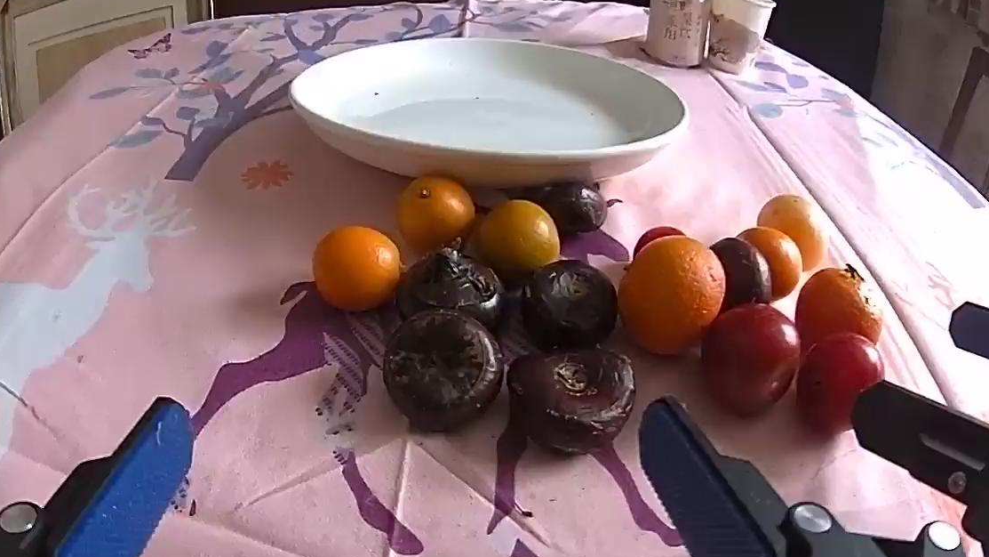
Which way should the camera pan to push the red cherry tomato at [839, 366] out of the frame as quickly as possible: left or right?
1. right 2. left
2. left
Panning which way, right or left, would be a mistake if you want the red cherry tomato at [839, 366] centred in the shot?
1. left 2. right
1. left
